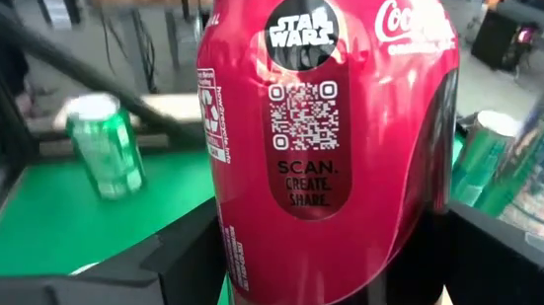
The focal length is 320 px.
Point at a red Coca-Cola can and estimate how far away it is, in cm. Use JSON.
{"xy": [329, 54], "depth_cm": 5.7}
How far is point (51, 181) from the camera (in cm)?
43.2
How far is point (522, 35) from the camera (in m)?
2.861
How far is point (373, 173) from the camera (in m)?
0.065
